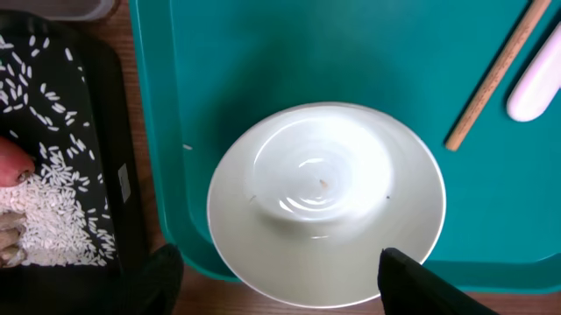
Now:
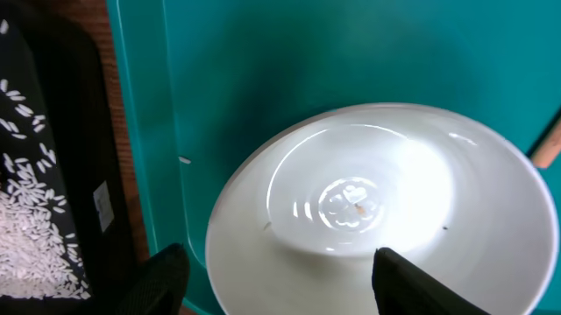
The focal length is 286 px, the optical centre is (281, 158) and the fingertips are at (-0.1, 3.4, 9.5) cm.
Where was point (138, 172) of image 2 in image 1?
[152, 159]
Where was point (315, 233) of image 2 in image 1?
[290, 204]
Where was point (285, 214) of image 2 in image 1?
[267, 188]
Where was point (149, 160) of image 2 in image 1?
[161, 147]
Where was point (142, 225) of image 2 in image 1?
[151, 201]
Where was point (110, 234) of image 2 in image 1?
[128, 206]
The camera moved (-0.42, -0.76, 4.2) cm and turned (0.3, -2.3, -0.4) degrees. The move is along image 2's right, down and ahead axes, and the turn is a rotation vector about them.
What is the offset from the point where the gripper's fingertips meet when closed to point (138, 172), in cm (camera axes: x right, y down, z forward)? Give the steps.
Match in image 1: (152, 159)
Lens distortion: small
Corrected for the turn = (152, 159) rotated by (-0.3, 2.3, 0.4) degrees = (166, 160)
Disparity in x = 166 − 138 = 28 px
Pixels from centre = 166 − 281 = -115 px
Depth = (focal length × move right − pixels from centre × move ahead) ÷ disparity = (286 × (-0.42) − (-115) × 4.2) ÷ 28 = (-120.12 − (-483)) ÷ 28 = 362.88 ÷ 28 = 13.0 cm
Right of the camera = (x − centre x) × depth ÷ focal length = (138 − 281) × 13.0 ÷ 286 = -6.5 cm
Down from the camera = (y − centre y) × depth ÷ focal length = (172 − 158) × 13.0 ÷ 286 = 0.6 cm
Offset = (right, down, depth) − fingertips = (-6.5, 0.6, 13.0) − (-0.1, 3.4, 9.5) = (-6.4, -2.8, 3.5) cm
Between the fingers? no
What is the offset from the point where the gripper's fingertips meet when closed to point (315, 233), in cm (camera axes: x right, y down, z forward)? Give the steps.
Match in image 1: (290, 204)
Lens distortion: small
Corrected for the turn = (290, 204) rotated by (-0.3, 2.3, 0.4) degrees = (301, 206)
Disparity in y = 206 − 233 = -27 px
Pixels from centre = 206 − 158 = 48 px
Depth = (focal length × move down − pixels from centre × move ahead) ÷ disparity = (286 × (-0.76) − 48 × 4.2) ÷ (-27) = (-217.36 − 201.6) ÷ (-27) = -418.96 ÷ (-27) = 15.5 cm
Right of the camera = (x − centre x) × depth ÷ focal length = (315 − 281) × 15.5 ÷ 286 = 1.8 cm
Down from the camera = (y − centre y) × depth ÷ focal length = (233 − 158) × 15.5 ÷ 286 = 4.1 cm
Offset = (right, down, depth) − fingertips = (1.8, 4.1, 15.5) − (-0.1, 3.4, 9.5) = (1.9, 0.7, 6.0) cm
Between the fingers? no
